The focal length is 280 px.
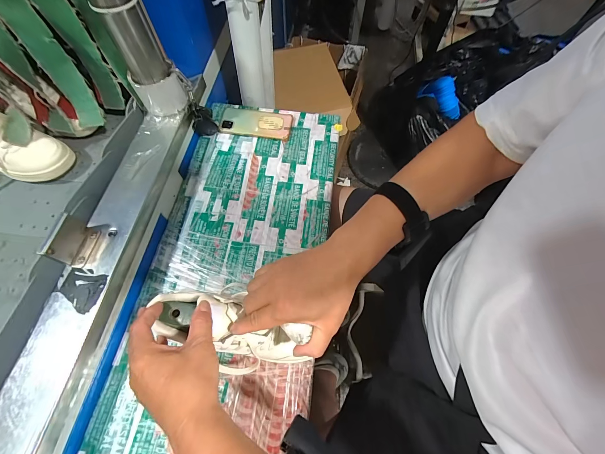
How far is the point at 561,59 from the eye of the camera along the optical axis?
26.3 centimetres

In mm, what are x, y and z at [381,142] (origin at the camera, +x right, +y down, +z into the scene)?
(408, -434, 1429)

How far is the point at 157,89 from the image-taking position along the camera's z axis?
1.706ft

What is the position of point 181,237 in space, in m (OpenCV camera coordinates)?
(-0.232, 0.021, 0.534)

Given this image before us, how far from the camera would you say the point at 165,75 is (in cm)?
52.0

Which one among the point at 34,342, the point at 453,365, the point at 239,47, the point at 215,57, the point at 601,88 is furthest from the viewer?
the point at 215,57

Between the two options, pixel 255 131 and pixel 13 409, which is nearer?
pixel 13 409

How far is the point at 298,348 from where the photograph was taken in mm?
327

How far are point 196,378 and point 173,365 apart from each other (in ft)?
0.093

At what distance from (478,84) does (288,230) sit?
1.232 metres

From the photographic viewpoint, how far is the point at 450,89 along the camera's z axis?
3.689 ft

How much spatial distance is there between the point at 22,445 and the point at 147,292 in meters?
0.225

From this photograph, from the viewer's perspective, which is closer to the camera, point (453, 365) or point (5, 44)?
point (453, 365)

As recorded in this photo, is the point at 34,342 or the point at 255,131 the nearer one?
the point at 34,342

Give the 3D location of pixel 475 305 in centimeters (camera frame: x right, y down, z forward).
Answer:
(19.6, 8.9, 31.5)

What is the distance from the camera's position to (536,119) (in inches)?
10.72

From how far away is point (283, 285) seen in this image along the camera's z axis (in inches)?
12.25

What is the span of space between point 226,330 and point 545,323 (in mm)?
344

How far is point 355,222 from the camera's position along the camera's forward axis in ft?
1.091

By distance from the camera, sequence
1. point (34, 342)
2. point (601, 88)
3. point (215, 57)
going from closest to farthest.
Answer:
point (601, 88)
point (34, 342)
point (215, 57)

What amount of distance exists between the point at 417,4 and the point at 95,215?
8.346ft

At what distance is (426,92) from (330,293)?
1213mm

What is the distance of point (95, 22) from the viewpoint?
47.1 centimetres
